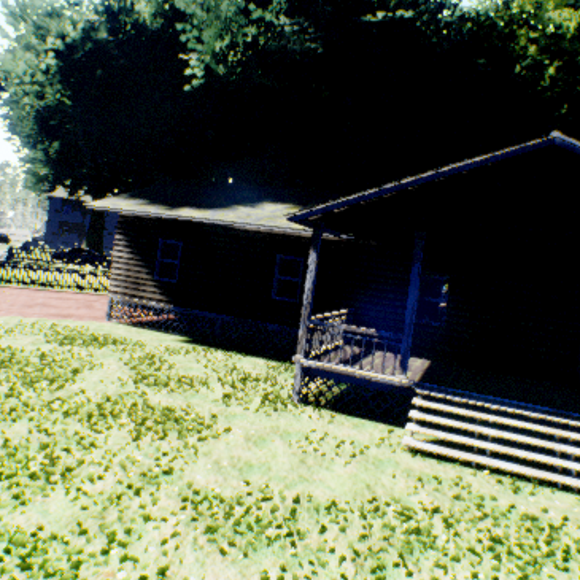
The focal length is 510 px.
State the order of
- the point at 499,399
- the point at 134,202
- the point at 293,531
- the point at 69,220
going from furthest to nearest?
the point at 69,220, the point at 134,202, the point at 499,399, the point at 293,531

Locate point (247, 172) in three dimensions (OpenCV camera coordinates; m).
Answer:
(-2.07, -5.85, 24.65)

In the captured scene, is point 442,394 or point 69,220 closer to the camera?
point 442,394

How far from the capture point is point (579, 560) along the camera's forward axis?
688 centimetres

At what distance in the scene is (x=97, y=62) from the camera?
21215mm

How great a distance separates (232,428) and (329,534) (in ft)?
12.9

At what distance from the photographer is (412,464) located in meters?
9.60

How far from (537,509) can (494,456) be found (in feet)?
6.87

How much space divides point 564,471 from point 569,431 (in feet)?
2.56

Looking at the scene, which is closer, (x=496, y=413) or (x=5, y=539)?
(x=5, y=539)

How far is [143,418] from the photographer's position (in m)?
10.2

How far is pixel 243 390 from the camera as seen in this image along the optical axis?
1303 centimetres

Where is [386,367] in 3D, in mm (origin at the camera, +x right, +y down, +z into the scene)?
(2548, 1970, 13346)

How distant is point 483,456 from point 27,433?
826 cm

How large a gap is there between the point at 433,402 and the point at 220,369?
21.4 ft

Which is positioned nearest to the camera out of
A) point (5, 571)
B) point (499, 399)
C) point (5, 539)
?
point (5, 571)

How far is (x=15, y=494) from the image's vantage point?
22.2ft

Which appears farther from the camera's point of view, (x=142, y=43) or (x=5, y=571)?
(x=142, y=43)

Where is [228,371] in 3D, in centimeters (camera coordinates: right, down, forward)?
(-175, 226, 1487)

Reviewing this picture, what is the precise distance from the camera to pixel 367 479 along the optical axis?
343 inches

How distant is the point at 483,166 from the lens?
11.0 meters

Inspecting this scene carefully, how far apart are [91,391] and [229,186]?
13903mm

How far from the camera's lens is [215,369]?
581 inches
